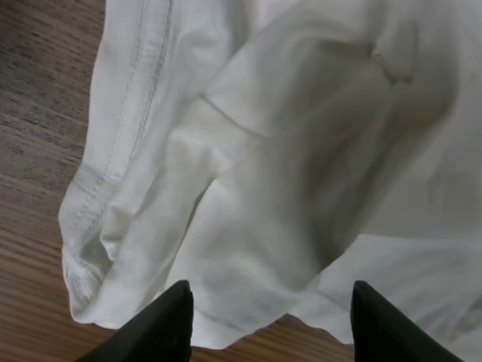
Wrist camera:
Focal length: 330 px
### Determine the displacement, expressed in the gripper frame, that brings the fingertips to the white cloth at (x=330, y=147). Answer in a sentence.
It needs 0.9 inches to the right, 1.1 inches up and 2.1 inches forward.

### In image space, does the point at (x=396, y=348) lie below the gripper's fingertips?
Yes.

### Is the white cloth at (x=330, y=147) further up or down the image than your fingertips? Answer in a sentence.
In the image, the white cloth at (x=330, y=147) appears further up.

